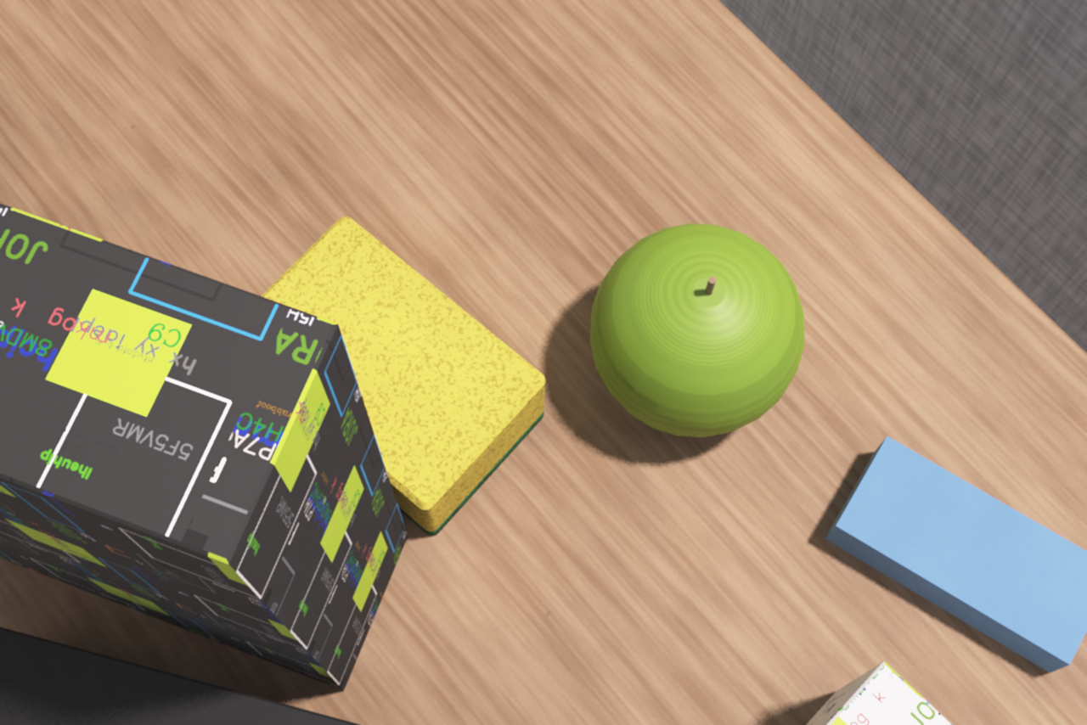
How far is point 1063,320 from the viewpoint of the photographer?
0.905 metres

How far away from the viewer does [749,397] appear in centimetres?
48.2

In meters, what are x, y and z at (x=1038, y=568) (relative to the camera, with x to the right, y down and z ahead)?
(0.171, 0.071, 0.495)

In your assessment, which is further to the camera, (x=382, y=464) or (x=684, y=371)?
(x=684, y=371)

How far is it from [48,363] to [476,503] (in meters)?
0.227

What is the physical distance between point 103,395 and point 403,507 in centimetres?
20.0

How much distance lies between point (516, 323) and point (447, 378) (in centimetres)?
6.0

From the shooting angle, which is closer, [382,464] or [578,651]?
[382,464]

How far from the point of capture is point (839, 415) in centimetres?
53.4

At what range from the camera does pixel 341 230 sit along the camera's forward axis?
20.16 inches

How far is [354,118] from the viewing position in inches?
22.61

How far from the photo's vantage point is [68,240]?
32.7cm

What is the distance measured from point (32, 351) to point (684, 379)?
22.5 centimetres

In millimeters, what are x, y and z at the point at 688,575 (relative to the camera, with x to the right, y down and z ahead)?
(52, 76, 512)

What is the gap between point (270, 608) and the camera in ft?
1.152

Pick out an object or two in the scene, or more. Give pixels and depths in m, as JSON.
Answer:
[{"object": "block", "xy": [967, 554], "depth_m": 0.496}]

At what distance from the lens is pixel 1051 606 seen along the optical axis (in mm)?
490
